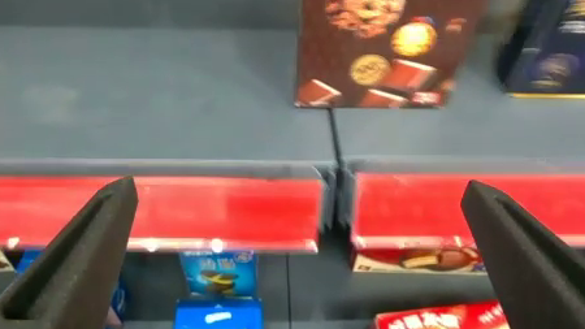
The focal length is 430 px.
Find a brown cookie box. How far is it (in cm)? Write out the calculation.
Pixel: (386, 37)
Opposite edges: (298, 39), (471, 39)
Size in the image = 471 - 298 = 173 px
Actual size: about 9.1 cm
Distance = focal length * actual size / size in the image = 430 * 9.1 / 173 = 22.6 cm
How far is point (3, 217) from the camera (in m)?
0.233
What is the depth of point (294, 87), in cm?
24.9
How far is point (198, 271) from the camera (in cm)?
56.3
